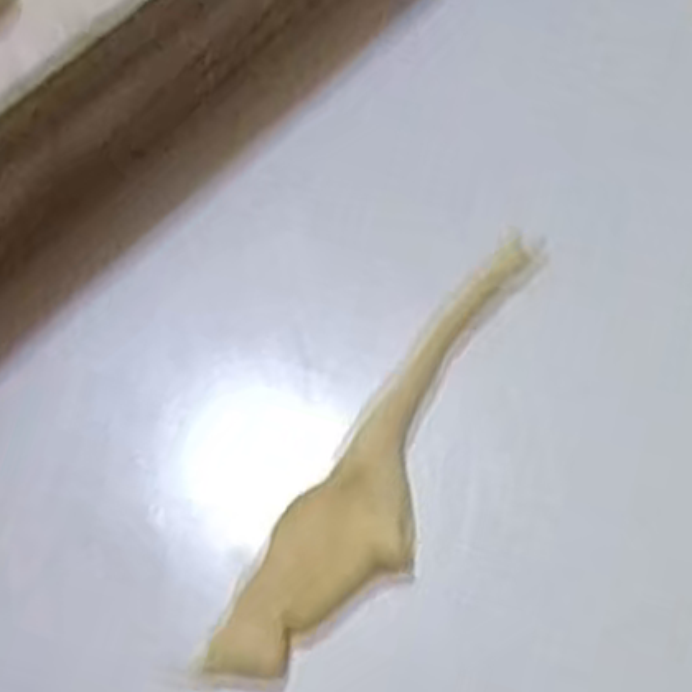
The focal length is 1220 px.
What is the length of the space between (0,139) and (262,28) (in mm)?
184

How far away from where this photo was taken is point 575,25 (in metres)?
0.727

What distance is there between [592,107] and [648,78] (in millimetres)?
38

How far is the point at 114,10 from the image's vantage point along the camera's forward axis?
60.4cm

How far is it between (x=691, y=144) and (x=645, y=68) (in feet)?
0.186

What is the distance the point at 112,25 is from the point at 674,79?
0.324m

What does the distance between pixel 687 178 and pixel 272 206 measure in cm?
24.1

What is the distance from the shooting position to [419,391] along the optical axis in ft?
2.013

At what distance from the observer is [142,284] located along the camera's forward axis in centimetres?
67.0

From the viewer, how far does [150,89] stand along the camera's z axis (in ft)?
2.140

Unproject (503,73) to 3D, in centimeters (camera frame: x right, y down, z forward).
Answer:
(9.5, -16.5, 72.4)

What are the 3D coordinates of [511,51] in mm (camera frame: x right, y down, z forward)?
(101, -179, 728)

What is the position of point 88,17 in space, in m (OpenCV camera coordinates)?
(-0.125, -0.161, 0.602)

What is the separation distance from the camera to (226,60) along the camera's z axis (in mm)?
691

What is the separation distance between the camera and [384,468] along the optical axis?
596mm

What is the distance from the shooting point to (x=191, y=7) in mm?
637

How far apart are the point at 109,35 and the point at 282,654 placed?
308 millimetres

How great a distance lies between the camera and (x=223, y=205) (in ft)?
2.270
